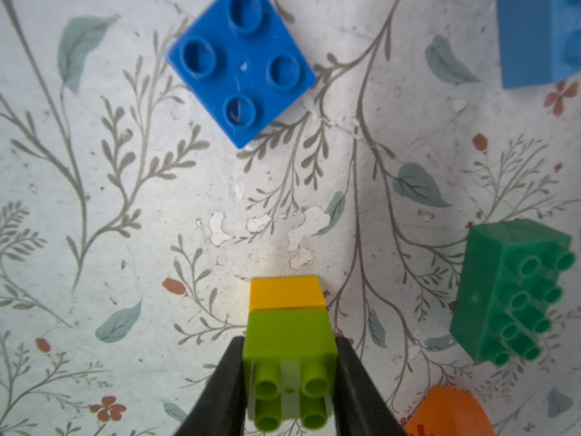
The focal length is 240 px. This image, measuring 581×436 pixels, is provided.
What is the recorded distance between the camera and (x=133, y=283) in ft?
0.366

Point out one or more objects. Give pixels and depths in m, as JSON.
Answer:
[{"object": "yellow brick", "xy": [285, 296], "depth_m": 0.106}, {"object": "lime-green brick", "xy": [289, 340], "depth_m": 0.086}]

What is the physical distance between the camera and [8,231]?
0.321 feet

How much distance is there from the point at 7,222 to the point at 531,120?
22.2 cm

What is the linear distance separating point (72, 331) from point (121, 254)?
0.049m

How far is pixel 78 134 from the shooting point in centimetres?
8.9

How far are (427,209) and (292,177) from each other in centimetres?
6.6

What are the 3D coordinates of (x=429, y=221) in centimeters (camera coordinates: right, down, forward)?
(6.7, 0.2, 11.7)

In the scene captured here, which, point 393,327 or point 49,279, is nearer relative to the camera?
point 49,279

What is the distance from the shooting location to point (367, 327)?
0.136 metres

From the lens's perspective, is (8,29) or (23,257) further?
(23,257)

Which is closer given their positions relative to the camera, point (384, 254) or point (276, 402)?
point (276, 402)

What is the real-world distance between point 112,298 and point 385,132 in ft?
0.458

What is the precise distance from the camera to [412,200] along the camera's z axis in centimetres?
11.2

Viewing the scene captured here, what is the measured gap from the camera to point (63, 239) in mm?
101

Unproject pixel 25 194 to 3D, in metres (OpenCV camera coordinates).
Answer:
(-0.103, -0.008, 0.094)

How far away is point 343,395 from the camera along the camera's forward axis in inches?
3.10

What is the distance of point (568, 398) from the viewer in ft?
0.588
